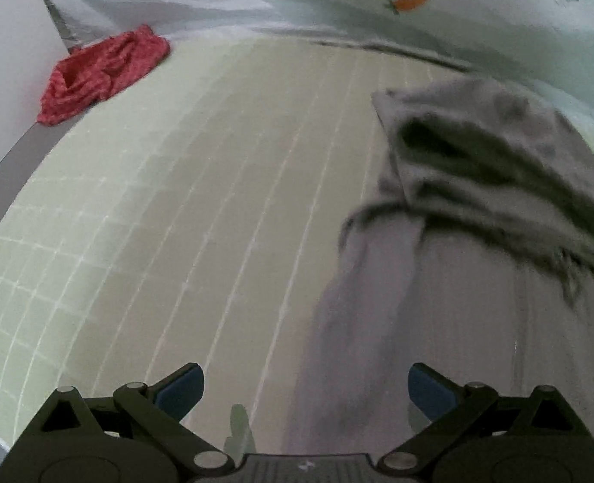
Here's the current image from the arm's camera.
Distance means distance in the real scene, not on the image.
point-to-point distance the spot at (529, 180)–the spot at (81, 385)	402 millimeters
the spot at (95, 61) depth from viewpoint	458 millimeters
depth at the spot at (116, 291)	227 millimeters
